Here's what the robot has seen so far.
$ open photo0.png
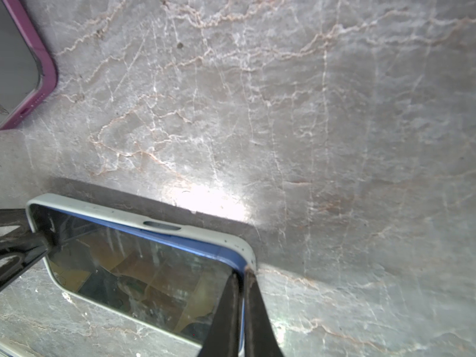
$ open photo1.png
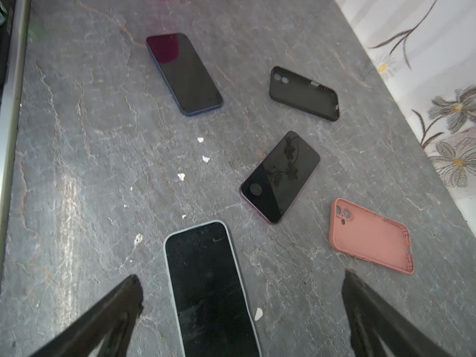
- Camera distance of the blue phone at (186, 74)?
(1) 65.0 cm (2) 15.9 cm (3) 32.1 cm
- 3
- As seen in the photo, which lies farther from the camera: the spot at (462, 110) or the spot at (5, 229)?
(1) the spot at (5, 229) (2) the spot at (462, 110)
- 2
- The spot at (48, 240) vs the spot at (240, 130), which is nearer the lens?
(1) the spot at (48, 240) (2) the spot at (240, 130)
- 1
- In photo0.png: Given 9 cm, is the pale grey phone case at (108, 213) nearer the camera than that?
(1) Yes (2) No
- 2
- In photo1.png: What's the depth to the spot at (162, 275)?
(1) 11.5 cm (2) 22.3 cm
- 2
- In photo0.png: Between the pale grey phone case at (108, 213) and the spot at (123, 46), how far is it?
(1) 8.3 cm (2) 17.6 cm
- 1
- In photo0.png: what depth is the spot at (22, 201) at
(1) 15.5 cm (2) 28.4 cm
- 1
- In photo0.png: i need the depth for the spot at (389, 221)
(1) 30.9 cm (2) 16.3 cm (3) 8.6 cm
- 3
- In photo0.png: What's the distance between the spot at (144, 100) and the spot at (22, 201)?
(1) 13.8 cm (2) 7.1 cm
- 1
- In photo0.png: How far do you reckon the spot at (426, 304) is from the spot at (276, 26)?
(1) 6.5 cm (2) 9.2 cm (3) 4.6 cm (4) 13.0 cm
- 4
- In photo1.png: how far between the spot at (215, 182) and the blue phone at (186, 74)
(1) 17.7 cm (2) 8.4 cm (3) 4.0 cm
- 1
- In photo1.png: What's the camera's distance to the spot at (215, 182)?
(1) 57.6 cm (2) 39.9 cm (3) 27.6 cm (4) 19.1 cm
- 3
